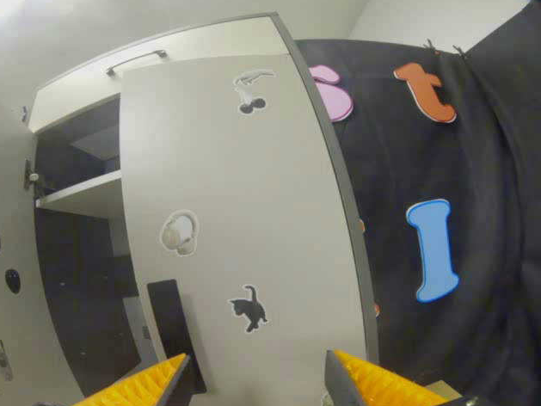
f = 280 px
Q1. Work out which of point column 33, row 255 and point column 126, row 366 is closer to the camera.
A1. Point column 33, row 255.

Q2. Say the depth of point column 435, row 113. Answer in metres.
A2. Roughly 0.732 meters.

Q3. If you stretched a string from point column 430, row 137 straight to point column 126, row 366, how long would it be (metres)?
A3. Roughly 1.087 meters.

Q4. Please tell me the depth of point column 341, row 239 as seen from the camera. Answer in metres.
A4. Roughly 0.320 meters.

